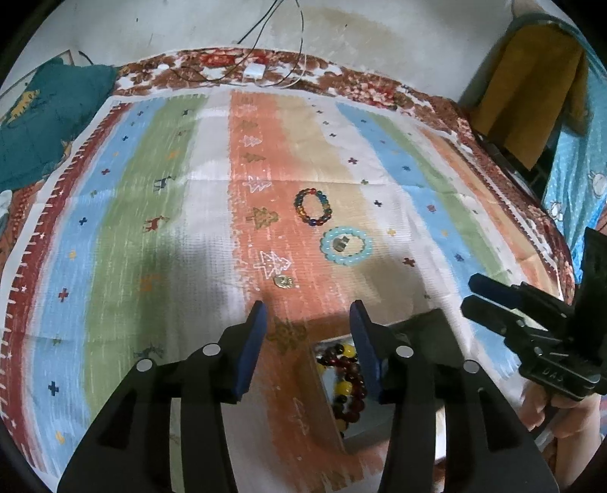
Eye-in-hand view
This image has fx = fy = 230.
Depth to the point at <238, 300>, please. 0.224 m.
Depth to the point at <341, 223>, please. 0.327 m.
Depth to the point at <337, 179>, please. 0.387 m.
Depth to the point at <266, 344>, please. 0.208 m.
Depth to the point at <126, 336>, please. 0.164 m.
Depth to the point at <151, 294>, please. 0.200 m.
